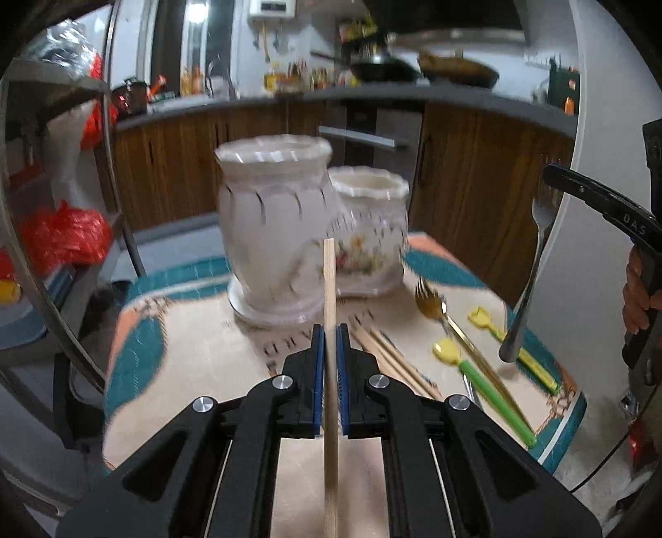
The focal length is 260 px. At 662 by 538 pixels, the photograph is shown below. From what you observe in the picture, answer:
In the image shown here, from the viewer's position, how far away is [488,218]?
0.493 meters

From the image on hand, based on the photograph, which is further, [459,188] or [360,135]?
[360,135]

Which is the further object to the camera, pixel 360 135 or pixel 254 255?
pixel 360 135

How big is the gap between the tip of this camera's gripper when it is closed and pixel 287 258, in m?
0.067

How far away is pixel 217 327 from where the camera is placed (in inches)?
8.67

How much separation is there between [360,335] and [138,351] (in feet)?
0.704

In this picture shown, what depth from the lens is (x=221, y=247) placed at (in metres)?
1.319

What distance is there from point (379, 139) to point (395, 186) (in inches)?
22.00

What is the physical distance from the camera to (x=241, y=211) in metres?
0.156

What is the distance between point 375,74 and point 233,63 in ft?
4.241

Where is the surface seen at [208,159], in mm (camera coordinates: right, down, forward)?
(-693, -654, 1265)

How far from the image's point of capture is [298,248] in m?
0.172

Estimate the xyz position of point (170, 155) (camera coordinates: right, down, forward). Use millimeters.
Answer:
(-890, -655, 1129)

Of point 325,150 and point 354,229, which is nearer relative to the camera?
point 325,150

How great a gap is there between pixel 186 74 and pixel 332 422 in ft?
7.363

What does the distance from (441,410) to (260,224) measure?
0.466 ft

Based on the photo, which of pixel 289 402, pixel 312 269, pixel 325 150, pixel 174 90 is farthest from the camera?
pixel 174 90

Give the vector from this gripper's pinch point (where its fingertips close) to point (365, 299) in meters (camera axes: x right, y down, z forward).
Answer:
(0.040, -0.006, 0.137)

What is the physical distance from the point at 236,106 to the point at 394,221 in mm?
1432

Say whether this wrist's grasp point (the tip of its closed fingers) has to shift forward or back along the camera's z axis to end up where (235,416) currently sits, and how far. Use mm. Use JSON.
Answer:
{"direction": "back", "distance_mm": 62}

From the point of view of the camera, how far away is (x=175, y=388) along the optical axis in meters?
0.162

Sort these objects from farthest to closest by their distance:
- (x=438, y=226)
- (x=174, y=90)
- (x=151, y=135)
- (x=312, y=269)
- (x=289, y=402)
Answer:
1. (x=174, y=90)
2. (x=151, y=135)
3. (x=438, y=226)
4. (x=312, y=269)
5. (x=289, y=402)

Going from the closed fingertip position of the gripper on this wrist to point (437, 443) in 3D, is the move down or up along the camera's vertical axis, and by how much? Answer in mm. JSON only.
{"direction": "down", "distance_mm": 19}

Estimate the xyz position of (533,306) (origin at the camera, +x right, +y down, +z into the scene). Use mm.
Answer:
(364, 62, 341)

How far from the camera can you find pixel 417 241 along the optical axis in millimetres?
373

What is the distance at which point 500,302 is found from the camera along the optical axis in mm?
264

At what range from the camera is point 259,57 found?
1.400 meters
